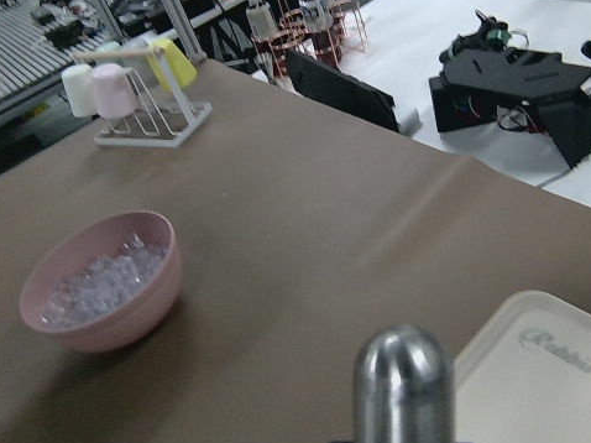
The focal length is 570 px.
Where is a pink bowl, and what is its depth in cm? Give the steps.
Pixel: (121, 326)
Endpoints: (31, 326), (178, 247)
Apparent size = √((178 - 31)² + (326 - 247)²) = 167 px
True size ≈ 19.3 cm
Distance from the camera = focal length · true size / apparent size = 570 · 19.3 / 167 = 65.9 cm
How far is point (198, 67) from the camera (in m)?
1.381
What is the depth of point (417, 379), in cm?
12.6
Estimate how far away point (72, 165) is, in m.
1.159
